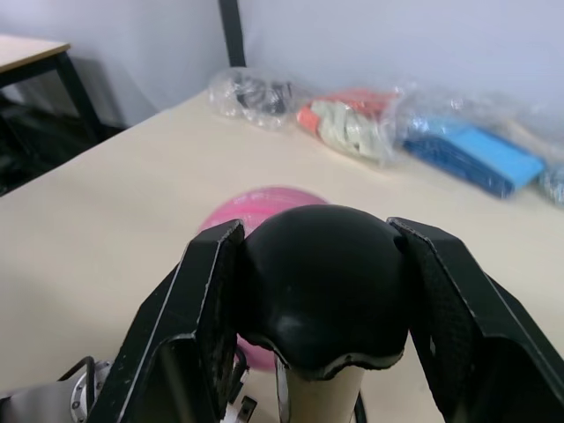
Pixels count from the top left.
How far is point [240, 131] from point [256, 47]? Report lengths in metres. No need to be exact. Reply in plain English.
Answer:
Between point [240, 131] and point [256, 47], the distance is 0.37 metres.
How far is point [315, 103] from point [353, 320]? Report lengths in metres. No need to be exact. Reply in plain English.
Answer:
Between point [315, 103] and point [353, 320], the distance is 0.67 metres.
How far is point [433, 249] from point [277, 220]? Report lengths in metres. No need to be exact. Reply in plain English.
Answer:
Between point [433, 249] and point [277, 220], the distance is 0.04 metres.
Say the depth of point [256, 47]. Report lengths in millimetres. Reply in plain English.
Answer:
Point [256, 47] is at a depth of 970 millimetres.
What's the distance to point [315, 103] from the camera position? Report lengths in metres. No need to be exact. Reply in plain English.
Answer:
Looking through the camera, point [315, 103] is about 0.69 metres away.
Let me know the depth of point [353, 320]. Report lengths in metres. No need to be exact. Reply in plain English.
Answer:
The depth of point [353, 320] is 0.07 metres.
